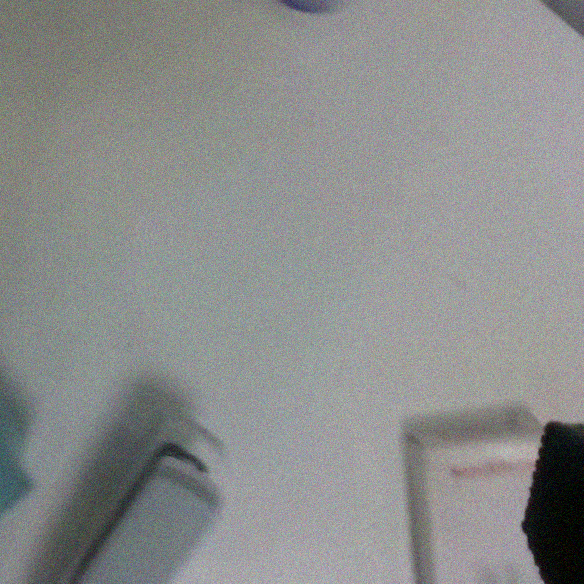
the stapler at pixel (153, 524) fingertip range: 23.7 centimetres.
